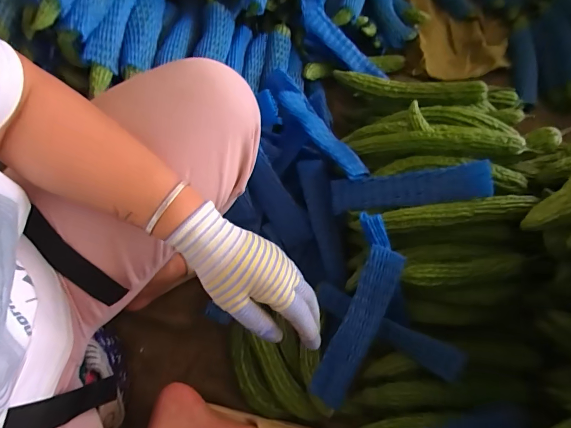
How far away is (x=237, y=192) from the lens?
0.427 meters

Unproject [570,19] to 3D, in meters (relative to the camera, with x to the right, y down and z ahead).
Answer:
(0.700, -0.479, 0.898)

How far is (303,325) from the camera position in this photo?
1.116 feet

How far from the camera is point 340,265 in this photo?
65.1 centimetres

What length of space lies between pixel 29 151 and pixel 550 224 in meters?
0.606

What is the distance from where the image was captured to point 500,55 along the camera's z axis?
2.868ft

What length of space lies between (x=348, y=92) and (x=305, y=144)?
20.3 cm

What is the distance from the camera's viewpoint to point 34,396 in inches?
12.88

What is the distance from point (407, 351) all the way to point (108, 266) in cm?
45.7

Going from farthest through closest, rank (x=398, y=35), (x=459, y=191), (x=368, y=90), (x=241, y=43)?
1. (x=398, y=35)
2. (x=241, y=43)
3. (x=368, y=90)
4. (x=459, y=191)

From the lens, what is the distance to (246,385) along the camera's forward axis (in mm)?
593

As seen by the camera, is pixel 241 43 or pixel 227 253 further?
pixel 241 43

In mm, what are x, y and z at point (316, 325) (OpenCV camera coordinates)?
(30, 108, 355)

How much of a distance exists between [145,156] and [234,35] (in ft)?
1.891

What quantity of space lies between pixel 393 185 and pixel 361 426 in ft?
1.236

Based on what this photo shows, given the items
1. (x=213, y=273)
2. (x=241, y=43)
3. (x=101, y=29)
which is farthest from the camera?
(x=241, y=43)

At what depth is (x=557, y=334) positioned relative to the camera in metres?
0.565

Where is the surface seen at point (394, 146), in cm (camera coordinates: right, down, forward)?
(18.3, -11.3, 61.2)

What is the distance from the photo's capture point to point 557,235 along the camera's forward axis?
0.516 meters

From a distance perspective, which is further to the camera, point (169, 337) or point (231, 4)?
point (231, 4)

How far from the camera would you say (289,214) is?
673 millimetres

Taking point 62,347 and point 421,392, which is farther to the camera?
point 421,392

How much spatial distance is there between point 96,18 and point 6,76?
1.397 ft
